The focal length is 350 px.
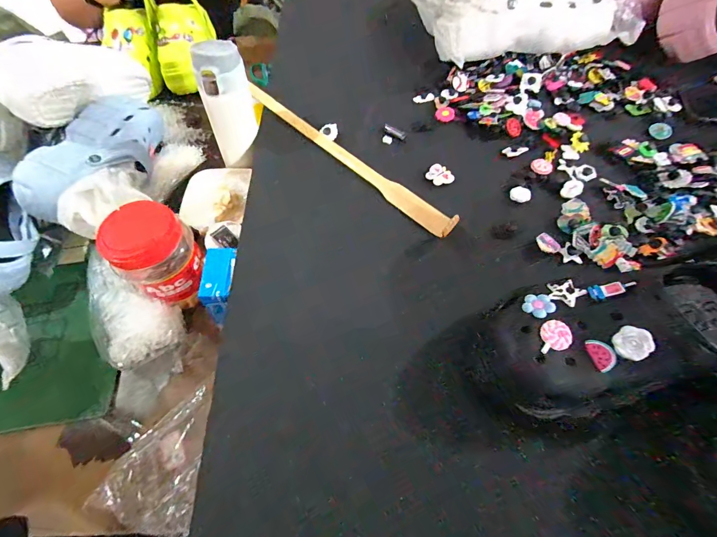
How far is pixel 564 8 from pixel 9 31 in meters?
1.459

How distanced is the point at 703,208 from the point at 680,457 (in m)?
0.317

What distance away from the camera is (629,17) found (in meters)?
0.529

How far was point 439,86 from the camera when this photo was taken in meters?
0.544

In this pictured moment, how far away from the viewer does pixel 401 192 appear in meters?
0.447

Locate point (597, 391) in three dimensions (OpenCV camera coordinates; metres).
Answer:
(0.186, 0.095, 0.276)

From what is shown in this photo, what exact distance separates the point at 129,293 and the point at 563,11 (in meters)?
0.726

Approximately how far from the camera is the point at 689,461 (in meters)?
0.253

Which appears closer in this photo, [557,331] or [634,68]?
[557,331]

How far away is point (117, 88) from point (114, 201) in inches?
8.62

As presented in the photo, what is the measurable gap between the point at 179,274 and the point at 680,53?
79.8cm

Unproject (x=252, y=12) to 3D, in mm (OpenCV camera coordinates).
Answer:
(-257, -623, 850)

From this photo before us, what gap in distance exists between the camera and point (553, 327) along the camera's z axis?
10.88 inches

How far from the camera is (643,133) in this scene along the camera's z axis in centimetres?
48.8

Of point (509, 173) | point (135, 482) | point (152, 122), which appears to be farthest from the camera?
point (152, 122)

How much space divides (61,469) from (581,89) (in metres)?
0.832

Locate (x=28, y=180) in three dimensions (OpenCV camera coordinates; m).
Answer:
(-0.444, -0.119, 0.471)

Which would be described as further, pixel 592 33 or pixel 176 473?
pixel 592 33

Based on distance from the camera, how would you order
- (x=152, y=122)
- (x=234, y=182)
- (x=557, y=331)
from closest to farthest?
1. (x=557, y=331)
2. (x=234, y=182)
3. (x=152, y=122)

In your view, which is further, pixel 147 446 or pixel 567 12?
pixel 567 12

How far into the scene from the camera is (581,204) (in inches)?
16.53

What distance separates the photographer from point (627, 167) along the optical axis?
0.454 meters

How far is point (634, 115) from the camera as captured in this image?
0.512 m
